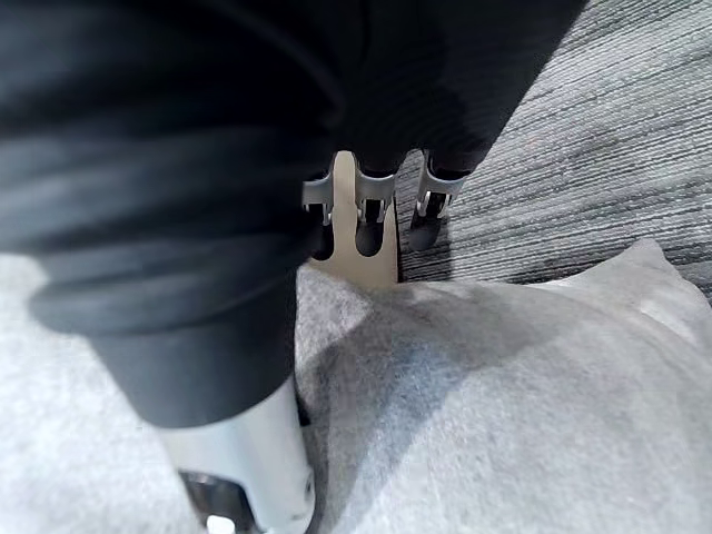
Q: At what distance from the camera does the spot at <516, 63> appear? Report lengths in inches. Tell me briefly.
A: I'd say 2.7in.
Q: Find the distance between the spot at <325, 471> and the camera. Report lengths in inches. Tell me briefly.
A: I'd estimate 3.3in.
Q: From the camera, how far is the spot at <413, 441>? Report lengths in inches. Tell me briefly.
A: Around 3.3in.
Q: Tell me how far into the scene the spot at <334, 352> sits, measured from the camera. Report lengths in inches. Tell me briefly.
A: Depth: 3.7in.
Q: Camera-to-spot at <164, 357> range? Report lengths in inches. Tell me briefly.
A: Maybe 2.2in.
Q: Report the depth value at the spot at <206, 495>. Report lengths in inches. Tell me briefly.
A: Roughly 2.7in.
Q: Estimate how far from the lens the spot at <433, 73> is. Report lengths in inches. Tell me briefly.
A: 2.6in.
Q: Length of the straight line joining the spot at <325, 471> and the spot at <516, 63>? Report lengths in inches. Tell me briefly.
A: roughly 4.0in
